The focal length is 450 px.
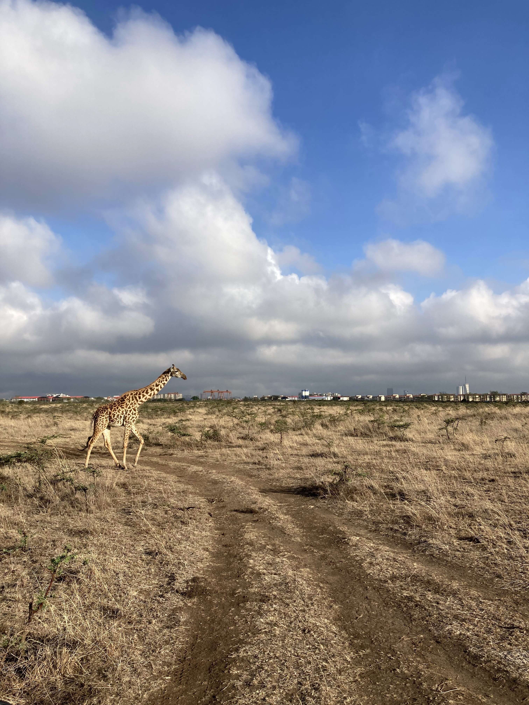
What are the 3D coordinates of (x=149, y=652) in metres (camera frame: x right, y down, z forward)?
(-1.19, 3.11, 4.62)

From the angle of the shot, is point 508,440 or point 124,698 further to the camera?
point 508,440

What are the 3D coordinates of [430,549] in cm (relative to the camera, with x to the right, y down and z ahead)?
(278, 331, 746)

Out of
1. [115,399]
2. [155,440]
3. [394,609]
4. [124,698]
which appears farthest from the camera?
[155,440]

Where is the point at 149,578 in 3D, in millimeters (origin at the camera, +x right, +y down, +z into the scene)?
(-1627, 3208, 6316)

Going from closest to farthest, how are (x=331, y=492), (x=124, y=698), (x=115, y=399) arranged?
(x=124, y=698)
(x=331, y=492)
(x=115, y=399)

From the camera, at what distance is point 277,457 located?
16969mm

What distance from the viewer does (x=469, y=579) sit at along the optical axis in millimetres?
6305

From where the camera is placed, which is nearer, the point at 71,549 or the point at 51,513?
the point at 71,549

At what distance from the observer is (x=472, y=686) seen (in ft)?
13.2

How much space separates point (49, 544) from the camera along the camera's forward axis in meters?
7.38

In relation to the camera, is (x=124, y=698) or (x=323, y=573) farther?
(x=323, y=573)

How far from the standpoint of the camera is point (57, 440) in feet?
75.4

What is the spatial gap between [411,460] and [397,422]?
495 inches

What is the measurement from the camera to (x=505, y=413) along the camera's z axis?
3400 cm

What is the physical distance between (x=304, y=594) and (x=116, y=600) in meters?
2.40

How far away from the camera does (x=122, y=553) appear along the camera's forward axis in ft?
23.5

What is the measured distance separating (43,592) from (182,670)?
2.23m

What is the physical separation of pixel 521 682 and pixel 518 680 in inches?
0.9

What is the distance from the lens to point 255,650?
4.59 meters

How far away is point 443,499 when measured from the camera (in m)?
9.82

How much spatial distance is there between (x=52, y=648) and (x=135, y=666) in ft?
2.98

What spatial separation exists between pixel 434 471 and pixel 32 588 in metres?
10.7
